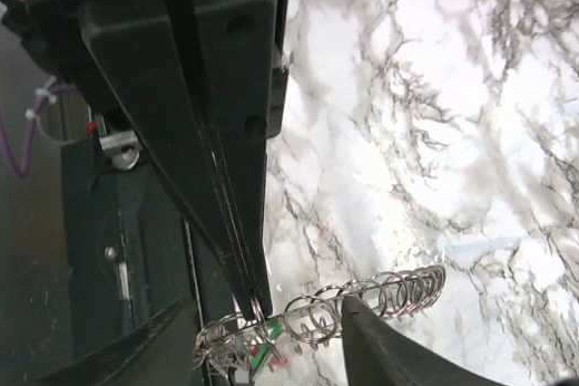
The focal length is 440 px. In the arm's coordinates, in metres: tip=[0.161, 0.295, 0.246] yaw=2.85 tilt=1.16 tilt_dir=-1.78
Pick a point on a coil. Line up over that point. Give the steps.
Coil: at (231, 341)
Where the gripper would land: (288, 321)
Gap right in the image ≈ -0.027 m
Gap up in the image ≈ -0.008 m
Image right, in the arm's axes = (cos(yaw), sin(yaw)) = (cos(2.85), sin(2.85)) = (-0.958, 0.287)
Image up, in the arm's axes = (-sin(yaw), cos(yaw)) = (-0.287, -0.958)
Move = gap right × image right + gap up × image up = -0.027 × (-0.958, 0.287) + (-0.008) × (-0.287, -0.958) = (0.028, 0.000) m
Goal = tip + move = (0.161, 0.295) + (0.028, 0.000) = (0.189, 0.295) m
Length of the move = √(0.028² + 0.000²) = 0.028 m
Lined up before the move (within 0.02 m)? 0.028 ≥ 0.02, so no
